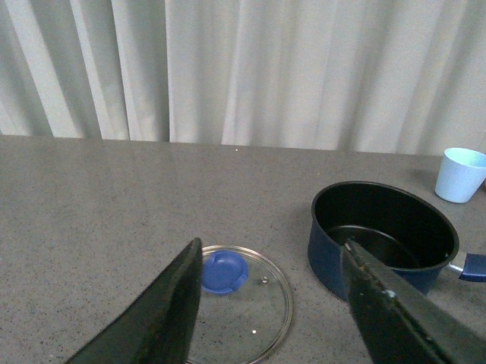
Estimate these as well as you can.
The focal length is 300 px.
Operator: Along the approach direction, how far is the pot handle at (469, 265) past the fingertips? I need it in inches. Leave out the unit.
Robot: 6.3
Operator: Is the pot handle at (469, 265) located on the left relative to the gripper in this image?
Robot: no
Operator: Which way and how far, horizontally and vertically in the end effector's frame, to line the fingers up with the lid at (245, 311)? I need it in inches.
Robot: left 0.2, down 9.0
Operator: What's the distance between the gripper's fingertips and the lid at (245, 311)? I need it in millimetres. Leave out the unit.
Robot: 274
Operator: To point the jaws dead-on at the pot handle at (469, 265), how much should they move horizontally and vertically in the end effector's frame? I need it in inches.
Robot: right 9.3, down 6.5
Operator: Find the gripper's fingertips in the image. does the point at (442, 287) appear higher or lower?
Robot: lower
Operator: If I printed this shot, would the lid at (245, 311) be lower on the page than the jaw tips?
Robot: yes
